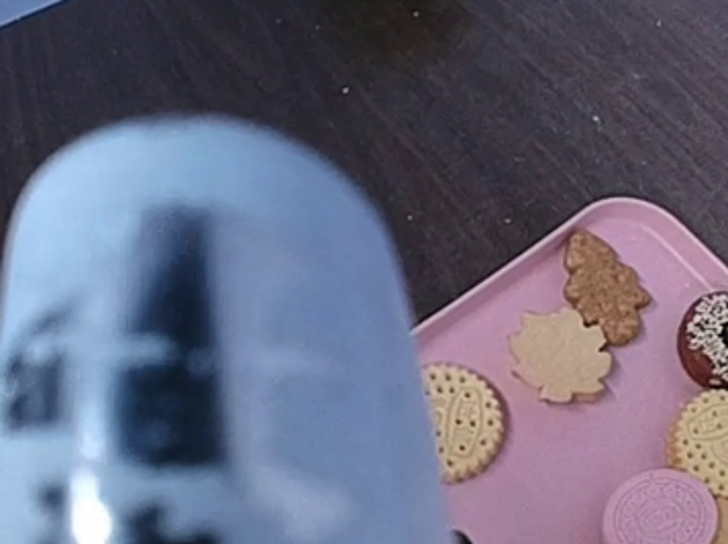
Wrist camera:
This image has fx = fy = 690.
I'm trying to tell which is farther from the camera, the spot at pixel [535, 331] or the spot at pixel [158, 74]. spot at pixel [158, 74]
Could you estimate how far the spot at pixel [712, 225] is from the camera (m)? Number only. 0.326
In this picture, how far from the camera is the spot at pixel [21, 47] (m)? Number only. 0.401
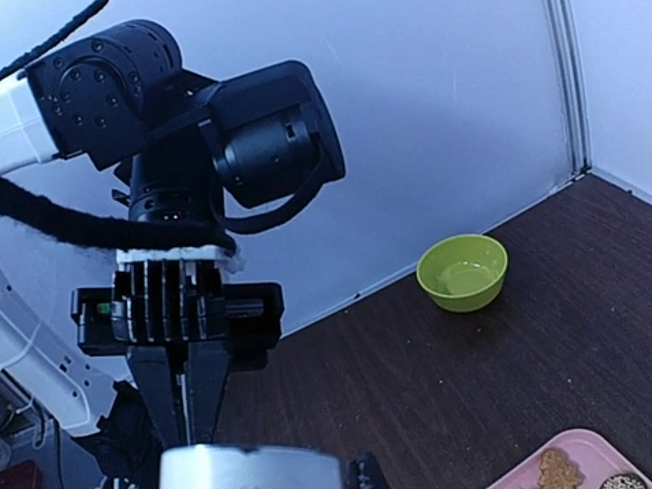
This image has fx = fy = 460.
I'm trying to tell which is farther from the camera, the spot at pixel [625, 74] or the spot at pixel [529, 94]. spot at pixel [529, 94]
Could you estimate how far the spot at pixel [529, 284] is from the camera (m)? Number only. 0.544
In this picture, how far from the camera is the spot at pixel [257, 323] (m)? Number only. 0.230
